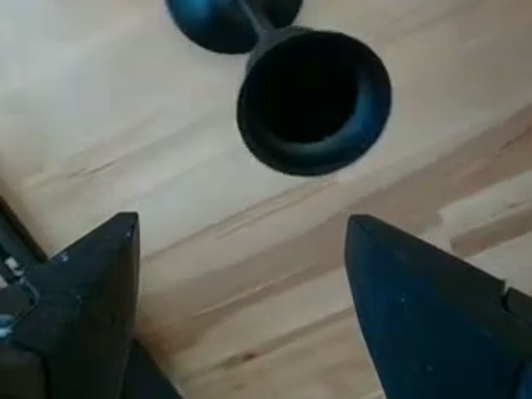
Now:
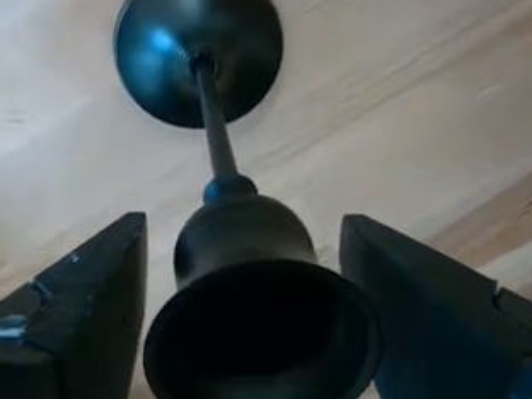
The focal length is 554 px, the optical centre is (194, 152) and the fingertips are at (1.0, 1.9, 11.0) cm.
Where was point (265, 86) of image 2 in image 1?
[288, 20]
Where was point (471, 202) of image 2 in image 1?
[462, 137]
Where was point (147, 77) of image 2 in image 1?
[191, 5]
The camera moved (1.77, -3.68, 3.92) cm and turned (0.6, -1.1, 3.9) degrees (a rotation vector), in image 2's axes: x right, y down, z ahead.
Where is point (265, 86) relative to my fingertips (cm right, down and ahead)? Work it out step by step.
In image 1: (288, 20)
Lens distortion: small
Without the rotation = (288, 20) rotated by (-0.6, 1.1, -3.9) degrees = (290, 19)
Disparity in y = 19 − 86 = -67 px
Pixels from centre = 19 − 152 = -133 px
Depth = (focal length × move down − pixels from centre × move ahead) ÷ disparity = (554 × (-3.68) − (-133) × 3.92) ÷ (-67) = (-2038.72 − (-521.36)) ÷ (-67) = -1517.36 ÷ (-67) = 22.6 cm
Right of the camera = (x − centre x) × depth ÷ focal length = (265 − 194) × 22.6 ÷ 554 = 2.9 cm
Down from the camera = (y − centre y) × depth ÷ focal length = (86 − 152) × 22.6 ÷ 554 = -2.7 cm
Offset = (right, down, depth) − fingertips = (2.9, -2.7, 22.6) − (1.0, 1.9, 11.0) = (1.9, -4.6, 11.6) cm
Between the fingers? no
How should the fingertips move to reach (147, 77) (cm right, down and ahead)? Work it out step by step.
In image 1: (191, 5)
Lens distortion: small
Without the rotation = (191, 5) rotated by (-0.6, 1.1, -3.9) degrees = (192, 11)
Disparity in y = 11 − 77 = -66 px
Pixels from centre = 11 − 152 = -141 px
Depth = (focal length × move down − pixels from centre × move ahead) ÷ disparity = (554 × (-3.68) − (-141) × 3.92) ÷ (-66) = (-2038.72 − (-552.72)) ÷ (-66) = -1486 ÷ (-66) = 22.5 cm
Right of the camera = (x − centre x) × depth ÷ focal length = (147 − 194) × 22.5 ÷ 554 = -1.9 cm
Down from the camera = (y − centre y) × depth ÷ focal length = (77 − 152) × 22.5 ÷ 554 = -3.0 cm
Offset = (right, down, depth) − fingertips = (-1.9, -3.0, 22.5) − (1.0, 1.9, 11.0) = (-2.9, -4.9, 11.5) cm
Between the fingers? no
